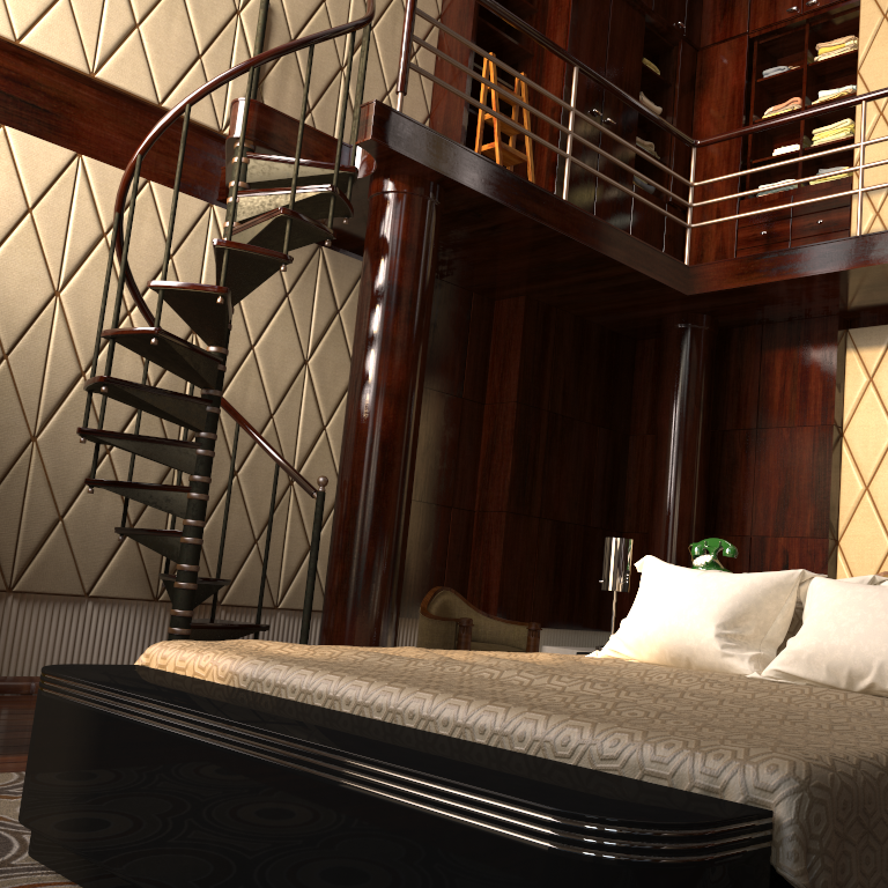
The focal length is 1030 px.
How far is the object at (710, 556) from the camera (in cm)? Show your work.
Edges: (689, 552), (737, 552)
True span ≈ 16.6 cm
Span in pixels = 737 - 689 = 48 px
Distance = focal length × true span / span in pixels = 1030 × 16.6 / 48 = 356.2 cm
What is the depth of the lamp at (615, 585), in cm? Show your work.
Edges: (619, 536), (611, 635)
True span ≈ 33.7 cm
Span in pixels = √((619 - 611)² + (635 - 536)²) = 99 px
Distance = focal length × true span / span in pixels = 1030 × 33.7 / 99 = 350.6 cm
